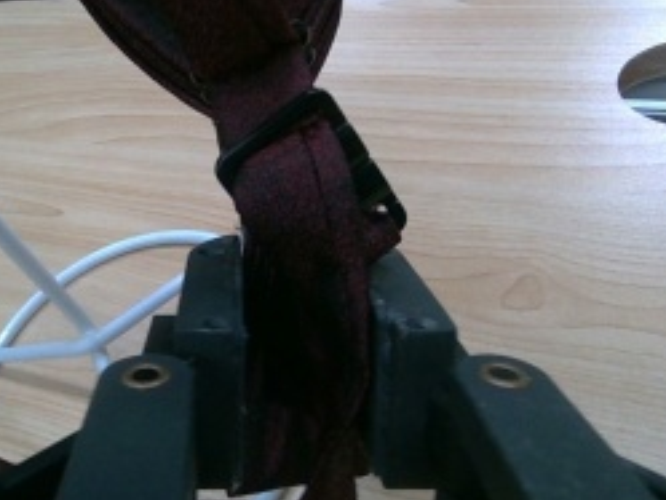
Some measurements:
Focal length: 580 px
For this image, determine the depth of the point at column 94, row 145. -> around 28.8 cm
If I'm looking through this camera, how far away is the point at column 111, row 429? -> around 5.9 cm
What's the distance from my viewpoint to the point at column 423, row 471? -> around 8.0 cm
